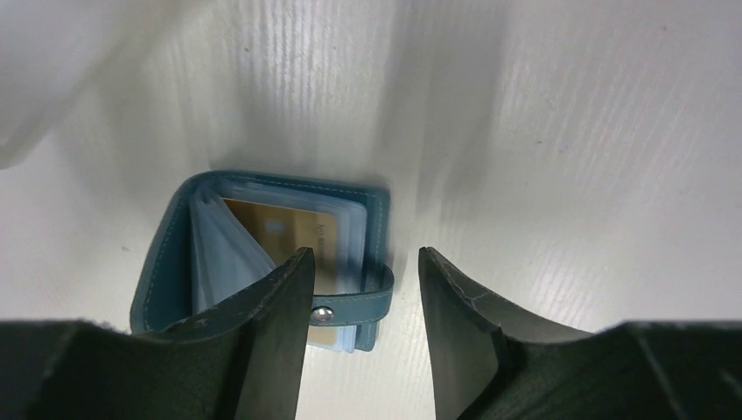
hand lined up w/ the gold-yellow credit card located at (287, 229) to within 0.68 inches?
No.

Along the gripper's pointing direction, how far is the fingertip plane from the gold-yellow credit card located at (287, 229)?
1.4 centimetres.

